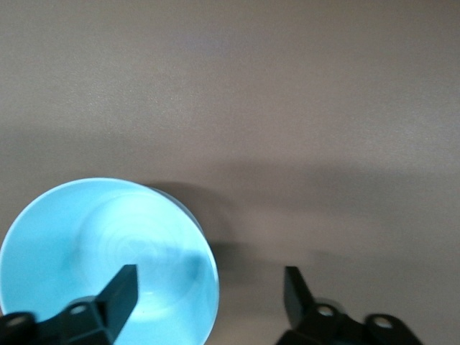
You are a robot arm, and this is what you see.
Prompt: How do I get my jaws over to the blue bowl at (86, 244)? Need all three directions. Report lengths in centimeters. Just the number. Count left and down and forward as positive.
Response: [+9, -1, +2]

